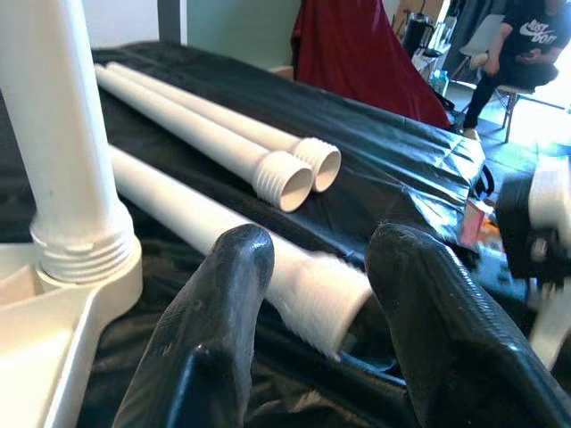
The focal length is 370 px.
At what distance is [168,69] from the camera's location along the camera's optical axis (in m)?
0.577

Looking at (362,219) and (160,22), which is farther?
(160,22)

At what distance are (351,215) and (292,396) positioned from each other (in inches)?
7.32

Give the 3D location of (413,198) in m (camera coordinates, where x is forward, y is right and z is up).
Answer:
(0.385, 0.131, 0.016)

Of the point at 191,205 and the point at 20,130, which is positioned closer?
the point at 20,130

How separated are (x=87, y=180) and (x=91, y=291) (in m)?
0.062

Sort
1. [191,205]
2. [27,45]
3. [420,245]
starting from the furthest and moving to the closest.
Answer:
1. [191,205]
2. [27,45]
3. [420,245]

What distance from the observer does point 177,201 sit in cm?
24.7

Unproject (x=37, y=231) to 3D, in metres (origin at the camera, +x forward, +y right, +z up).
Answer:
(0.180, -0.130, -0.009)

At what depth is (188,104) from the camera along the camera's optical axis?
1.371 ft

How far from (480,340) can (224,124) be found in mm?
371

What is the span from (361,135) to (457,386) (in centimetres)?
47.2

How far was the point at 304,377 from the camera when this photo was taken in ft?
0.653

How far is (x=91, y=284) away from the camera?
19.6cm

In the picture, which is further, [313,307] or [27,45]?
[313,307]

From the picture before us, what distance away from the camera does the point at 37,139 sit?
154mm

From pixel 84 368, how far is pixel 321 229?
0.656 feet

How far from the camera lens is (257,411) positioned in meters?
0.184

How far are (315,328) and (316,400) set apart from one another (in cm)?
4.2

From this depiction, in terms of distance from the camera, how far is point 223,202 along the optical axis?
12.20 inches

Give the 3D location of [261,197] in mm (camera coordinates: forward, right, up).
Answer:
(323, -27, 14)

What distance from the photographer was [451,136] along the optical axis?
1.868 feet

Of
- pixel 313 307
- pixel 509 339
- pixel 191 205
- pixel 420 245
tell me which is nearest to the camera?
pixel 509 339
